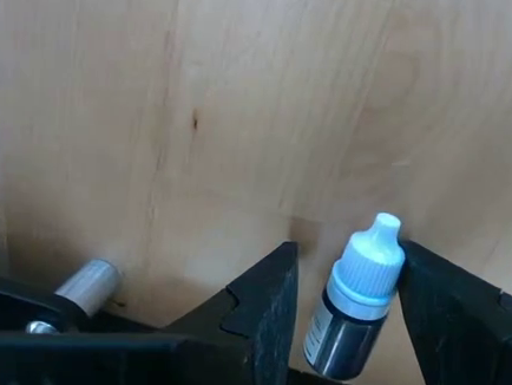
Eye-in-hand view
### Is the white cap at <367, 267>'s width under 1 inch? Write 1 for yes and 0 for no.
1

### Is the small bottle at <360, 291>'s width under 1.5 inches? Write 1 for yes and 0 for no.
1

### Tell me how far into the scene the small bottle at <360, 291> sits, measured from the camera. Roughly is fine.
4 inches

